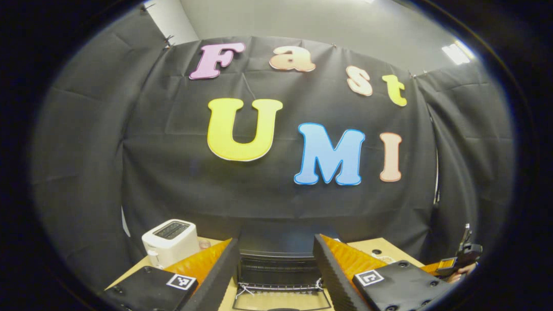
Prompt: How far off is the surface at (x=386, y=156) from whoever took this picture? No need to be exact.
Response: 78 centimetres.

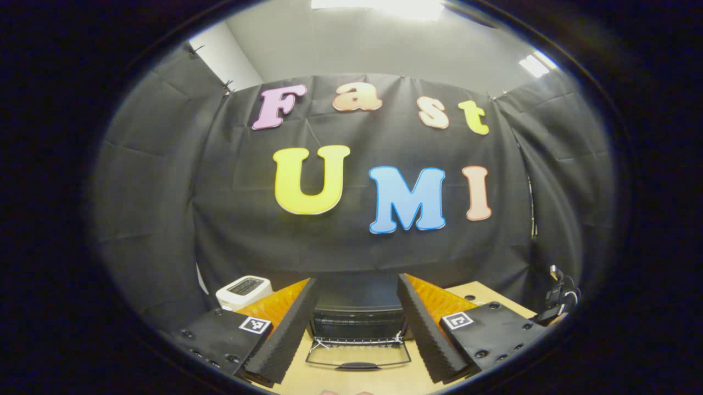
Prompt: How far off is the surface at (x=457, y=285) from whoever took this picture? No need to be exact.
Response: 72 centimetres.

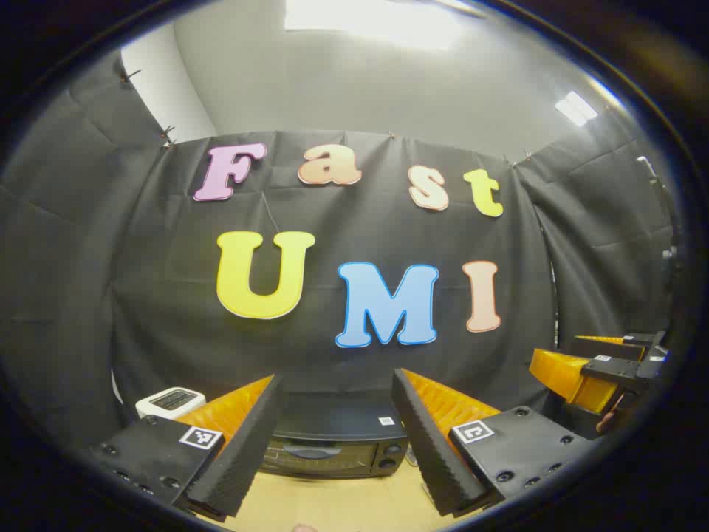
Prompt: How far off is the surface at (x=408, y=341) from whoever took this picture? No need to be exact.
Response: 79 centimetres.

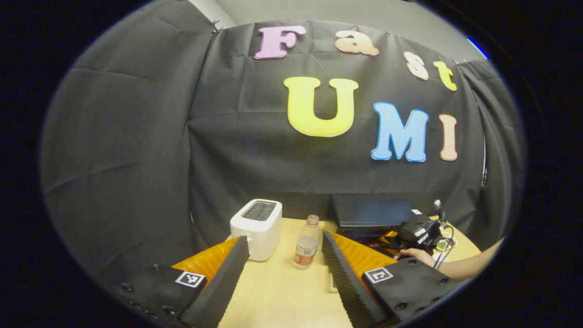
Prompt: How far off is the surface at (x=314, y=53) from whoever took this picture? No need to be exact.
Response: 68 centimetres.

